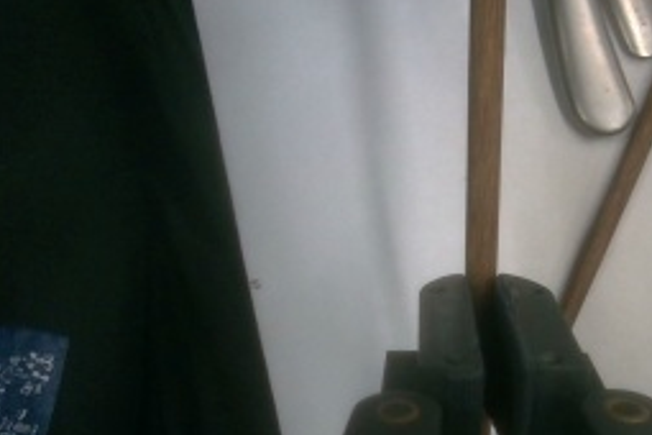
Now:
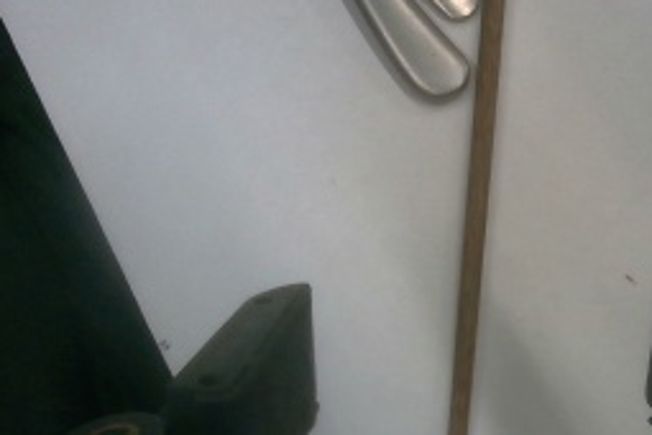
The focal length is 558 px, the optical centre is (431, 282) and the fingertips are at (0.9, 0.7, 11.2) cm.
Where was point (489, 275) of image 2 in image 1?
[583, 319]
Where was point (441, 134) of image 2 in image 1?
[582, 169]
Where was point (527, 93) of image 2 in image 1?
out of view
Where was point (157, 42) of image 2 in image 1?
out of view
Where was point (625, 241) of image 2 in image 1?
out of view
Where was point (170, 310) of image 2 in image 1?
[268, 251]
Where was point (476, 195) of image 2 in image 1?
[596, 241]
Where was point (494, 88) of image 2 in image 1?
[650, 140]
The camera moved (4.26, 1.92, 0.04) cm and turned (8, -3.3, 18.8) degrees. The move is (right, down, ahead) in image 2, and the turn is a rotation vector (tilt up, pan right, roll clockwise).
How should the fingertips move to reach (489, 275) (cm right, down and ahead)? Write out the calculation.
Same point in image 1: (583, 319)
Lens distortion: small
Without the rotation = (583, 319) rotated by (-8, 3.3, -18.8) degrees = (637, 340)
Shift in x = 637 - 489 = 148 px
Pixels from centre = 637 - 431 = 206 px
Depth = (focal length * move right - pixels from centre * move ahead) / shift = (558 * 4.26 - 206 * 0.04) / 148 = (2377.08 - 8.24) / 148 = 2368.84 / 148 = 16.0 cm
Right of the camera = (x - centre x) * depth / focal length = (489 - 431) * 16.0 / 558 = 1.7 cm
Down from the camera = (y - centre y) * depth / focal length = (275 - 282) * 16.0 / 558 = -0.2 cm
Offset = (right, down, depth) - fingertips = (1.7, -0.2, 16.0) - (0.9, 0.7, 11.2) = (0.8, -0.9, 4.8) cm
Between the fingers? no
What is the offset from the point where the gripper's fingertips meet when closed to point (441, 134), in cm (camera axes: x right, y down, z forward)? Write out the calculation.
Same point in image 1: (582, 169)
Lens distortion: small
Without the rotation = (582, 169) rotated by (-8, 3.3, -18.8) degrees = (581, 199)
Shift in x = 581 - 441 = 140 px
Pixels from centre = 581 - 431 = 150 px
Depth = (focal length * move right - pixels from centre * move ahead) / shift = (558 * 4.26 - 150 * 0.04) / 140 = (2377.08 - 6) / 140 = 2371.08 / 140 = 16.9 cm
Right of the camera = (x - centre x) * depth / focal length = (441 - 431) * 16.9 / 558 = 0.3 cm
Down from the camera = (y - centre y) * depth / focal length = (134 - 282) * 16.9 / 558 = -4.5 cm
Offset = (right, down, depth) - fingertips = (0.3, -4.5, 16.9) - (0.9, 0.7, 11.2) = (-0.6, -5.2, 5.7) cm
Between the fingers? no
